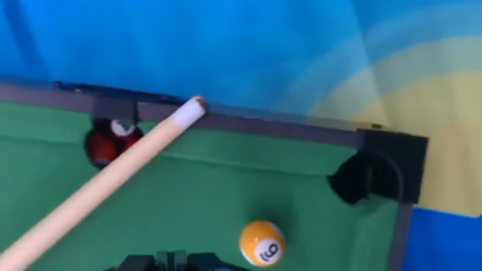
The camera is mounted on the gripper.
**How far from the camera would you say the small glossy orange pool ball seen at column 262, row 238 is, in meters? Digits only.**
0.30

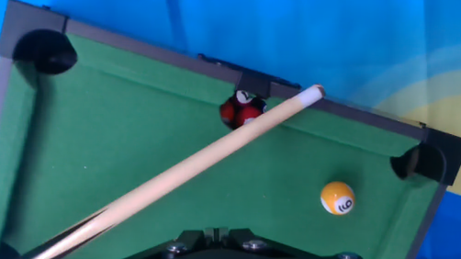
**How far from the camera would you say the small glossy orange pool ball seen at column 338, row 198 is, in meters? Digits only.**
0.32

